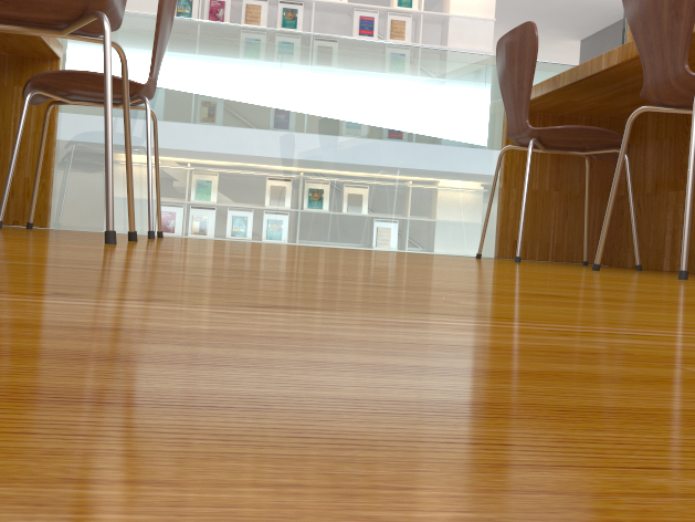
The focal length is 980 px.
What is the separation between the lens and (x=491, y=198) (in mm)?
3068

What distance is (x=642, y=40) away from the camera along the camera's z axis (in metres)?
2.01

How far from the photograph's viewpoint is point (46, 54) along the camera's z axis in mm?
3167

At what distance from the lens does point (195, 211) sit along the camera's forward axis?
136 inches

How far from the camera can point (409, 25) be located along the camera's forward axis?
9678 mm

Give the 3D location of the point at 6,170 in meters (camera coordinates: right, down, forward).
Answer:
(-1.11, -0.29, 3.22)

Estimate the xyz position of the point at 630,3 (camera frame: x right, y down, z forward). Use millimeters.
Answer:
(606, -550, 2056)

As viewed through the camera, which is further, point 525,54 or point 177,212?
point 177,212

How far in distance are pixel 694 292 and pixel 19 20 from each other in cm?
117

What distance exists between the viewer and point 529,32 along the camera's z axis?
2730mm

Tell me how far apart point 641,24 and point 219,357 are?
195cm

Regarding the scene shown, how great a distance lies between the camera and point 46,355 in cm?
22

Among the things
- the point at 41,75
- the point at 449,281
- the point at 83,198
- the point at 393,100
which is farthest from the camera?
the point at 393,100

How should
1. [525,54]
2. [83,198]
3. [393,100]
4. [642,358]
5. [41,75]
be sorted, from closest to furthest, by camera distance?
[642,358] < [41,75] < [525,54] < [83,198] < [393,100]

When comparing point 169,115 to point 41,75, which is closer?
point 41,75

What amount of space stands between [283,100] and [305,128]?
129 millimetres

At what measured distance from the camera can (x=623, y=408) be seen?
0.64 feet

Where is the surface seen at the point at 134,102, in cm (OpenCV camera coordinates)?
(-55, -41, 254)

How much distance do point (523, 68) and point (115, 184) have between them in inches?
57.7

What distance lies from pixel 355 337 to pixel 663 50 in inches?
70.6

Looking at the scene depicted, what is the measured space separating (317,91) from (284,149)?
0.25 m

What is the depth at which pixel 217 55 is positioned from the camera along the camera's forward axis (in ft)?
11.3
